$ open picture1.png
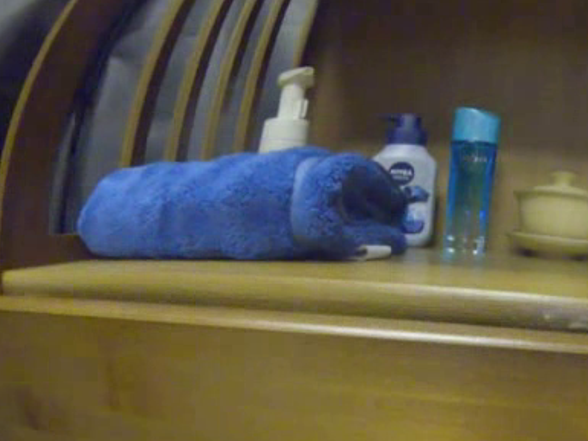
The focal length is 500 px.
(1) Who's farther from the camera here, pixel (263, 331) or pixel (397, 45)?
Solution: Pixel (397, 45).
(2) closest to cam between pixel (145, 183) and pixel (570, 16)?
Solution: Pixel (145, 183).
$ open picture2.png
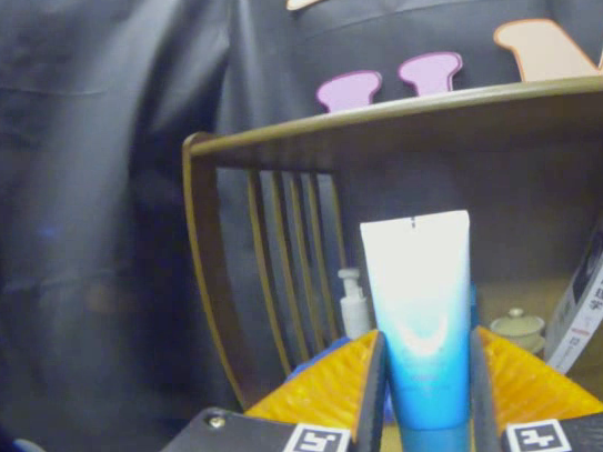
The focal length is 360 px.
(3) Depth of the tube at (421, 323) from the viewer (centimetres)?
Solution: 12.8 centimetres.
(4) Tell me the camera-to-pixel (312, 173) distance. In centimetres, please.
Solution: 56.8 centimetres.
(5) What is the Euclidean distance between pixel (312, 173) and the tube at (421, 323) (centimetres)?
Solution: 46.1 centimetres.
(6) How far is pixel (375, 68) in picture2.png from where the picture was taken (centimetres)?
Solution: 67.5 centimetres.
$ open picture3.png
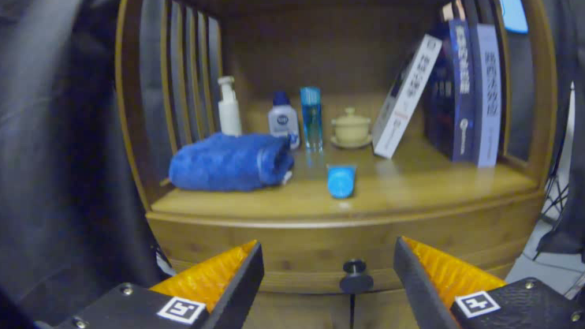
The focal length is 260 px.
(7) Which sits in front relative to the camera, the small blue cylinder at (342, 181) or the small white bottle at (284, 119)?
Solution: The small blue cylinder.
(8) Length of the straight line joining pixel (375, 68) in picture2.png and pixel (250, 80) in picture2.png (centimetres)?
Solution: 34.4 centimetres.
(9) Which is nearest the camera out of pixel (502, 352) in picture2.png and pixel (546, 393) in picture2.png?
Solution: Pixel (546, 393) in picture2.png.
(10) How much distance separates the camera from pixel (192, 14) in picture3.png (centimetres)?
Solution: 39.4 centimetres.
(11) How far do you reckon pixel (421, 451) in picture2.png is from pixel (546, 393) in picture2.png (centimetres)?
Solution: 6.8 centimetres.
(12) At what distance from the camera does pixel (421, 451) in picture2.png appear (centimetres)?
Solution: 11.6 centimetres.
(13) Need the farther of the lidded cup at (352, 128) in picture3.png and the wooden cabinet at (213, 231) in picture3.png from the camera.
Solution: The lidded cup.
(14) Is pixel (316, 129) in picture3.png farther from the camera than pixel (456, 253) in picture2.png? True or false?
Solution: True.
